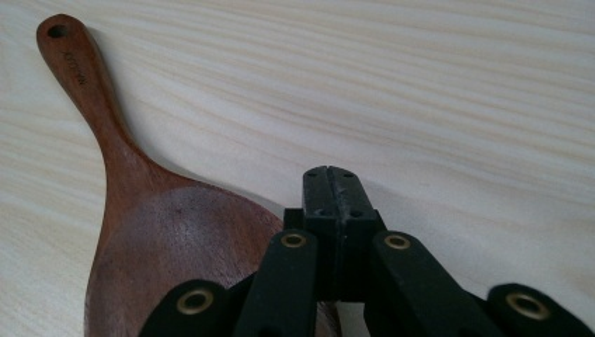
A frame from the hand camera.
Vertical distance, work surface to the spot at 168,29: 0.000 m.
